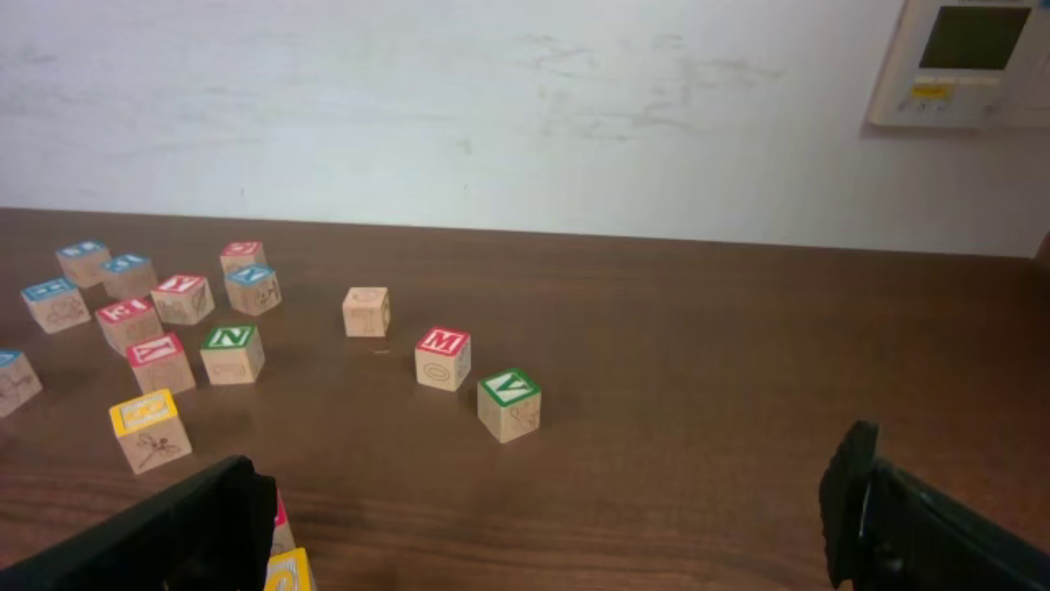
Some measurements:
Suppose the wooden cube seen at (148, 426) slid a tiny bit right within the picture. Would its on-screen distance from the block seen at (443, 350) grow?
No.
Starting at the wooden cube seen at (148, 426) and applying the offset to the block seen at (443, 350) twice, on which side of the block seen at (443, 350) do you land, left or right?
Right.
